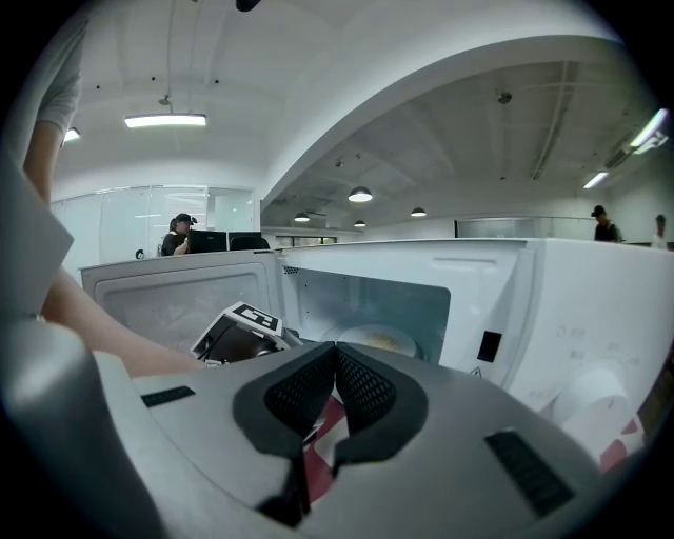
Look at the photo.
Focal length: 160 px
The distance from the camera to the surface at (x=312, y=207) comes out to 5.89m.
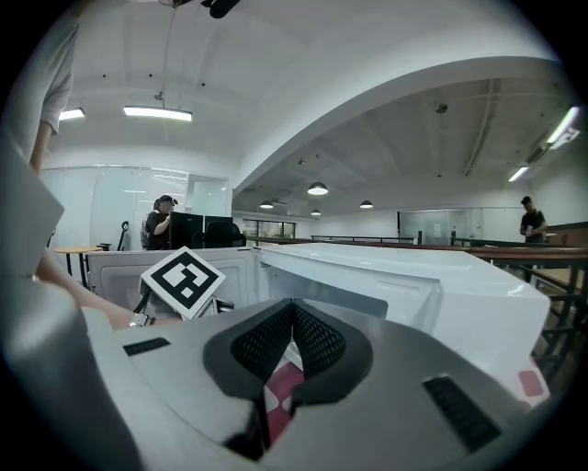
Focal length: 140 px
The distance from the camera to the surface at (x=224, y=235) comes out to 1.21m.
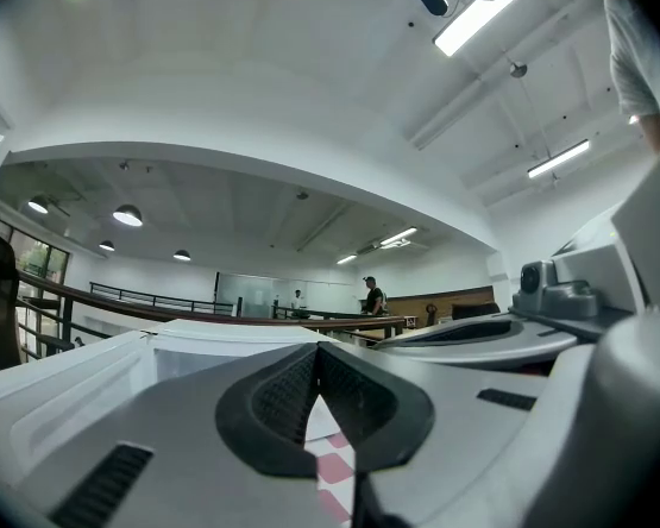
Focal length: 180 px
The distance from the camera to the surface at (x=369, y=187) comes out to 1.67m.
